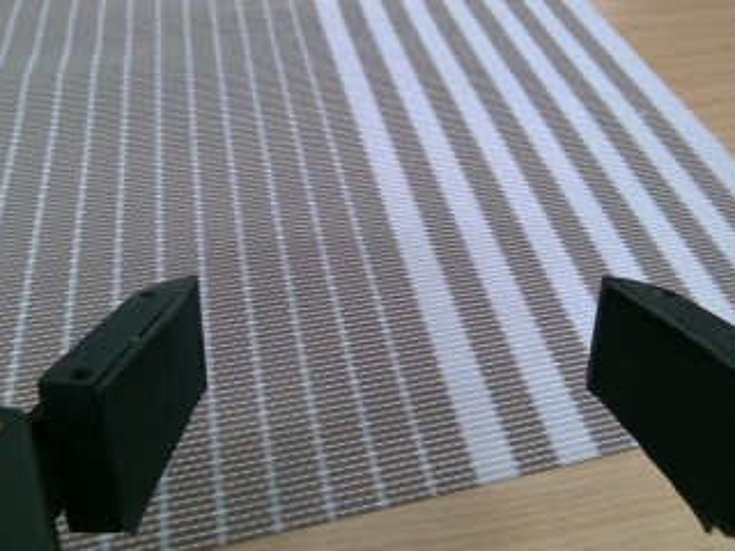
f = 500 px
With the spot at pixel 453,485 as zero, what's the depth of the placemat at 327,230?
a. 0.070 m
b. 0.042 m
b. 0.042 m
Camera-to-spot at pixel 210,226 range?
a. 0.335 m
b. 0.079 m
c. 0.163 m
c. 0.163 m
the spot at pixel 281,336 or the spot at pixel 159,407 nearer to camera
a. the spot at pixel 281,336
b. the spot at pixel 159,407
b. the spot at pixel 159,407
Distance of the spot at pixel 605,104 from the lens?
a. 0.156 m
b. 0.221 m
b. 0.221 m
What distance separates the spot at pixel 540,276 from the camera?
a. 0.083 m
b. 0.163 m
b. 0.163 m
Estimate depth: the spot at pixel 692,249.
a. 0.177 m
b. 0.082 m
a. 0.177 m
